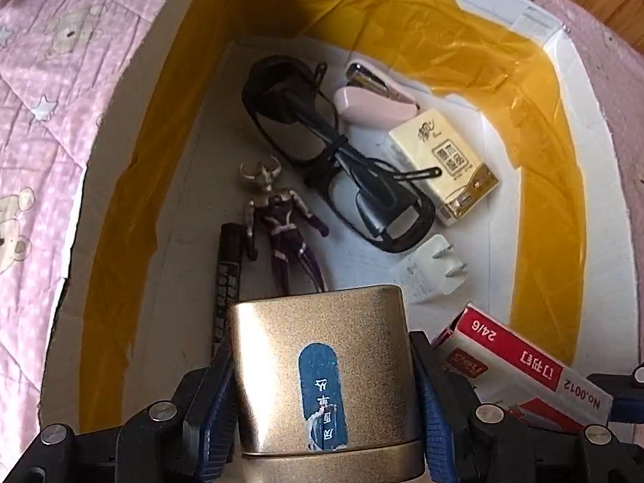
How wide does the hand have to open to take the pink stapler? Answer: 0.047 meters.
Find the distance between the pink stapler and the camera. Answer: 0.254 meters.
